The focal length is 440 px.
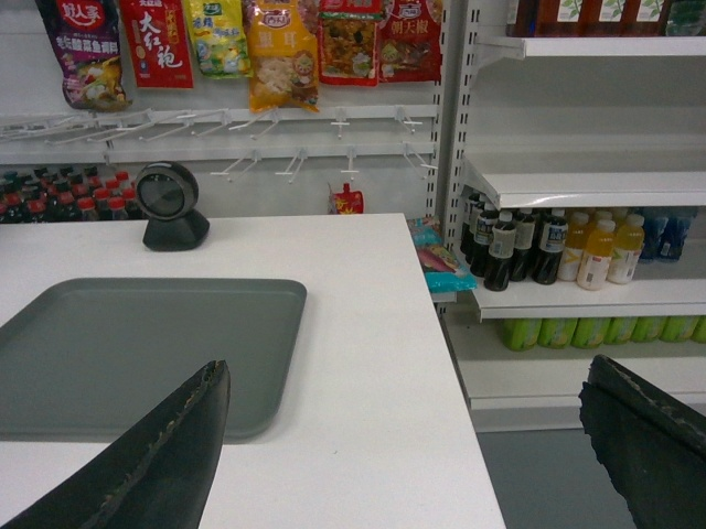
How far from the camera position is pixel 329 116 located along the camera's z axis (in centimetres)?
113.8

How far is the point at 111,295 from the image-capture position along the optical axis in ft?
1.901

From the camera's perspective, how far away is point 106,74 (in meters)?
1.015

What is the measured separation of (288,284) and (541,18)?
2.431 ft

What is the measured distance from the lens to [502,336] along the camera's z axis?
137.7 centimetres

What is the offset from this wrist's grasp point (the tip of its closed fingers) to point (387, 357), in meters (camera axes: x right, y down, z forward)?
(0.019, 0.067, 0.380)

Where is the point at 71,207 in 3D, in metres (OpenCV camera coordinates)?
(-0.710, -0.165, 1.068)

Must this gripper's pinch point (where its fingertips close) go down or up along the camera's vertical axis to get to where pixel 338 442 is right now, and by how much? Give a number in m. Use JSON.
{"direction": "down", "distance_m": 0.124}

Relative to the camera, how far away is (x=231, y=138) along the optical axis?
3.813 ft

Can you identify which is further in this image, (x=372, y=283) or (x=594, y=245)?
(x=594, y=245)

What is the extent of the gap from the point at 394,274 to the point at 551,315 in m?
0.636

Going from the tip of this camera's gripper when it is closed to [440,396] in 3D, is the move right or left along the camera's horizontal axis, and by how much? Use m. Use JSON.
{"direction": "right", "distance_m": 0.068}

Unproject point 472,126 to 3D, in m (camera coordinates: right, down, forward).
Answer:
(0.299, -0.404, 1.190)

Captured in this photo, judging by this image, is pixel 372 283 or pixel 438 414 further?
pixel 372 283

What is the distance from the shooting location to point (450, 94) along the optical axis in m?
1.152

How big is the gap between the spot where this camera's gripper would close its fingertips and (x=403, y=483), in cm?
28.9

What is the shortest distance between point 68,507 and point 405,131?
3.956 feet

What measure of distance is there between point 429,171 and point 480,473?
100.3 cm

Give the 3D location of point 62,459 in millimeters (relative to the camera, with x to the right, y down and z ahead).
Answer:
(-254, 156, 372)

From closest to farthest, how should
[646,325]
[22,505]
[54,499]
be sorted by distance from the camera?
[54,499] < [22,505] < [646,325]

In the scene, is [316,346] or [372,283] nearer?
[316,346]

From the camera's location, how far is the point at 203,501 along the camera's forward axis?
0.302 feet

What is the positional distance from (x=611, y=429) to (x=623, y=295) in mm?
1194

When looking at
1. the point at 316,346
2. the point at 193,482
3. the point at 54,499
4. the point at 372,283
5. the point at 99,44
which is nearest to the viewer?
the point at 54,499

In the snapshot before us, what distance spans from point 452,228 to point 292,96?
0.588 meters

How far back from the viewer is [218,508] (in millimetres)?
332

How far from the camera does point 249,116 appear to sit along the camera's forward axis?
1.126 metres
